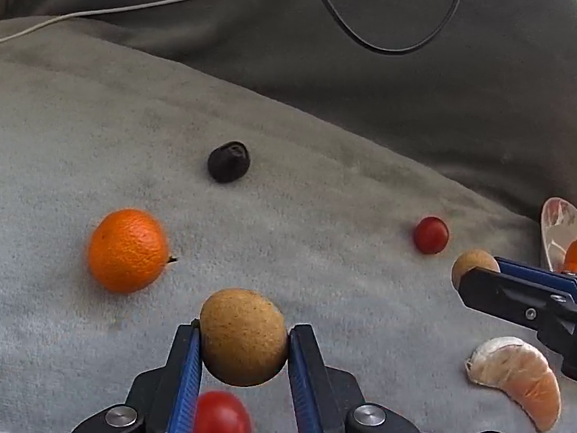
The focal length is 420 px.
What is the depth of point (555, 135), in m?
0.29
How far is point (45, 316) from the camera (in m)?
0.17
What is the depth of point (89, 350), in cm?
16.6
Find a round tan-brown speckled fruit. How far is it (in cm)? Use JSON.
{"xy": [243, 337], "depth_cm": 11.1}
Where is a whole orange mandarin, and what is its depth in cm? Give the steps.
Location: (127, 249)
Edge pixels: (96, 282), (157, 222)
Size in the image = sqrt((157 - 96)**2 + (282 - 222)**2) = 86 px
Physical size ~ 3.7 cm
Distance from the camera = focal length * physical size / size in the image = 420 * 3.7 / 86 = 18.1 cm
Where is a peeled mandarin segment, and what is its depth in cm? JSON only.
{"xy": [520, 381], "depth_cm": 22.8}
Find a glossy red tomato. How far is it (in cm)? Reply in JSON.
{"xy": [221, 428], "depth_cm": 14.9}
